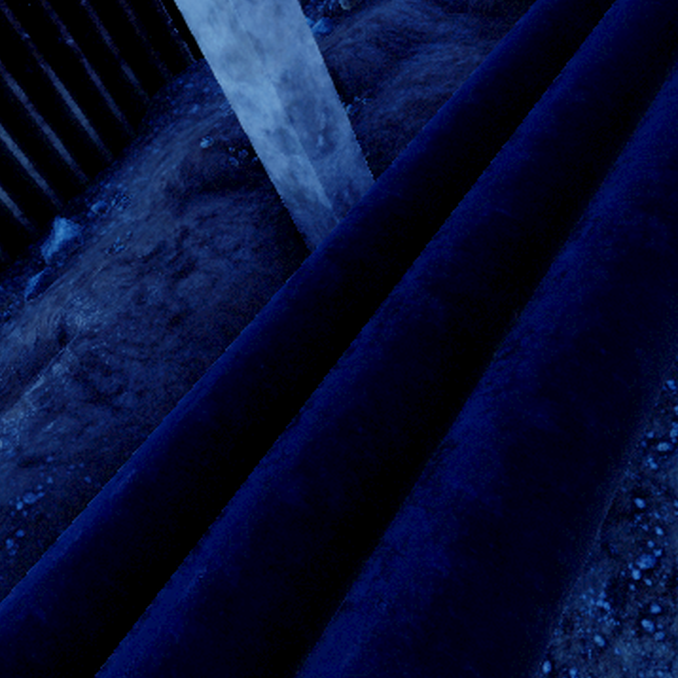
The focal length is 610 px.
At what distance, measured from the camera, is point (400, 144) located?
6.77 metres

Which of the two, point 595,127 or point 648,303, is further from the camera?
point 595,127

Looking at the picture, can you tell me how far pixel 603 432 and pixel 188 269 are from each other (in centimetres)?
460

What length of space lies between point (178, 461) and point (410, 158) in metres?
2.71

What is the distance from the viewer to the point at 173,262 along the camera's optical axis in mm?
6218

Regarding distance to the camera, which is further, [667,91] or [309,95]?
[309,95]

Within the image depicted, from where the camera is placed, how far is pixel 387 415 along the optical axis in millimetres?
2849

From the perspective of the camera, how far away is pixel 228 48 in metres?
4.63

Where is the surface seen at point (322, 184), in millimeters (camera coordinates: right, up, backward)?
(-159, 1336, -5217)

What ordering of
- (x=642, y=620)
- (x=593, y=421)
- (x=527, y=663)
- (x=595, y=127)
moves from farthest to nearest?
(x=595, y=127)
(x=642, y=620)
(x=593, y=421)
(x=527, y=663)

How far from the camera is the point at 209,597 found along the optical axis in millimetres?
2400

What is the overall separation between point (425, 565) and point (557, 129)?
9.72 ft

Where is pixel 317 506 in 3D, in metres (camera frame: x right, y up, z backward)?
(-0.10, -0.72, -2.61)

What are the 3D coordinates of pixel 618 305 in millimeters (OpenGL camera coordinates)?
(1187, 145, -2706)

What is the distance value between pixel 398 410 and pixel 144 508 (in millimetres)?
1360

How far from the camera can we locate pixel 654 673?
3.51 meters

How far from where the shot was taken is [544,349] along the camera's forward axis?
263 centimetres

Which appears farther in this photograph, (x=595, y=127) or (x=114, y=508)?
(x=595, y=127)

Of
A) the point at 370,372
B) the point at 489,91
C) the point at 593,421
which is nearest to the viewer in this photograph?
the point at 593,421

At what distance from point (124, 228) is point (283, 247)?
6.69 ft

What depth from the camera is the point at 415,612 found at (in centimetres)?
204

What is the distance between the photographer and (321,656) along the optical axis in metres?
2.10

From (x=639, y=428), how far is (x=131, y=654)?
223 centimetres
